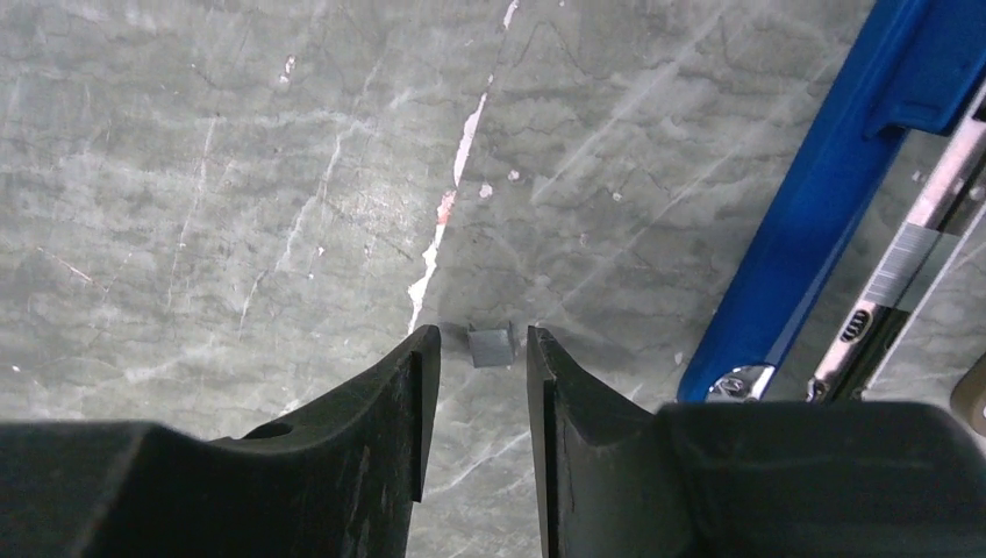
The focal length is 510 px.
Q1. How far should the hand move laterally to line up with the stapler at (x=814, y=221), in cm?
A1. Roughly 8.7 centimetres right.

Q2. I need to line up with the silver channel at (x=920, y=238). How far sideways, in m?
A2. Roughly 0.098 metres right for the silver channel at (x=920, y=238).

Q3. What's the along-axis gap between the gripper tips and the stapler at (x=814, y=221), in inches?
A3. 0.5 inches from the fingertips.

